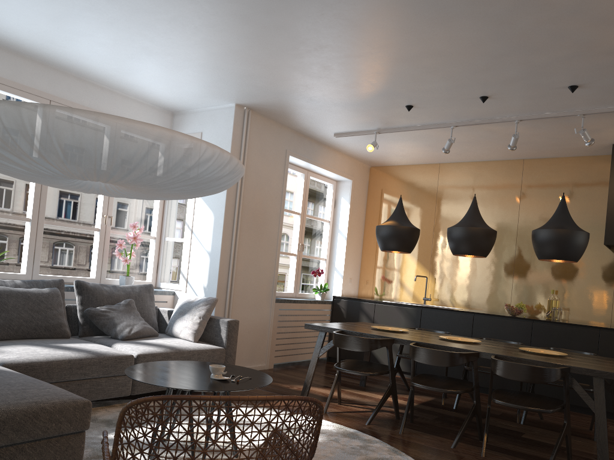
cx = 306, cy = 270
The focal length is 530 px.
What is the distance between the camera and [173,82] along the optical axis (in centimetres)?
496

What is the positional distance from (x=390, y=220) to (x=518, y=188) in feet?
8.11

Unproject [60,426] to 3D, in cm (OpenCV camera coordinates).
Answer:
(-113, 72, 244)

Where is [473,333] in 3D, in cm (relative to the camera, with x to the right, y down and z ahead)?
(188, 72, 597)

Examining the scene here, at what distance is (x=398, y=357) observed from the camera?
216 inches

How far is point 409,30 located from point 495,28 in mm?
542

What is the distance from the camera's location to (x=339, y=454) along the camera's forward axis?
10.9ft

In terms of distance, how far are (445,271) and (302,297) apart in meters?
1.91

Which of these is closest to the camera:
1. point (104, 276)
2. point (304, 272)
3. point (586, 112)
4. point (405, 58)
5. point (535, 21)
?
point (535, 21)

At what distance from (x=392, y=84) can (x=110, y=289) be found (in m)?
3.05

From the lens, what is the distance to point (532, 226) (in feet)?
20.8

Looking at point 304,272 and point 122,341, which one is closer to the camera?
point 122,341

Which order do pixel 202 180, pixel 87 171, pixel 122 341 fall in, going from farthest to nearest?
pixel 122 341 → pixel 202 180 → pixel 87 171

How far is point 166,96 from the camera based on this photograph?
5368 millimetres

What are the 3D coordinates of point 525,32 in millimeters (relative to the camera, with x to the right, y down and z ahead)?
(1393, -1518, 3381)

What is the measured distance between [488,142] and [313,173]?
222 centimetres

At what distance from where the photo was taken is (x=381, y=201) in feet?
24.8

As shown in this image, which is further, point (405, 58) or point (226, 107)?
point (226, 107)

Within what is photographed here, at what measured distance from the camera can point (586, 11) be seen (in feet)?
10.1

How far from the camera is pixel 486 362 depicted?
587cm

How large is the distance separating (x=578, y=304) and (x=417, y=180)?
2.58m

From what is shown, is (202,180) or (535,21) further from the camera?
(535,21)

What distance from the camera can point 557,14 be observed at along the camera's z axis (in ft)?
10.3
